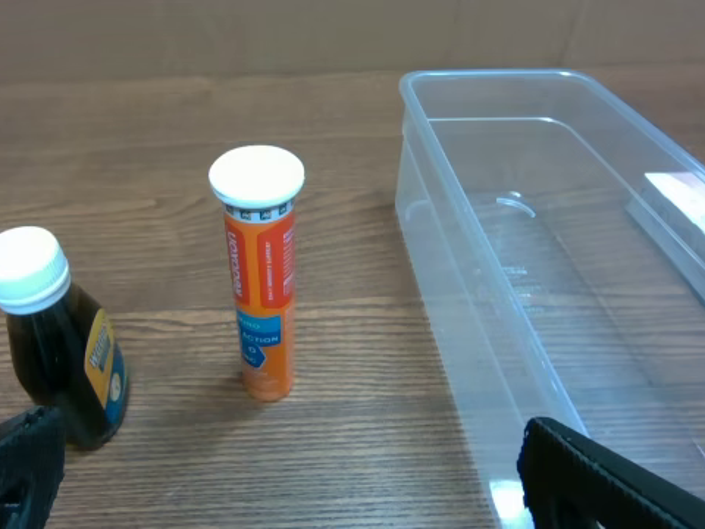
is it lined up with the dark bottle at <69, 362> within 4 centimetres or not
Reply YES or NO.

NO

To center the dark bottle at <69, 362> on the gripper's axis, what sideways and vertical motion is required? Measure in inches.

Shift 3.6 inches to the left and 1.9 inches down.

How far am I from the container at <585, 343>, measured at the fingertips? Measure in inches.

That's about 10.1 inches.

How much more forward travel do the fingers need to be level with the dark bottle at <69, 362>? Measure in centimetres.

It's 8.7 centimetres.

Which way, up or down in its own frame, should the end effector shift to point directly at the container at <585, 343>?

In gripper coordinates, the vertical direction toward the container at <585, 343> is down.

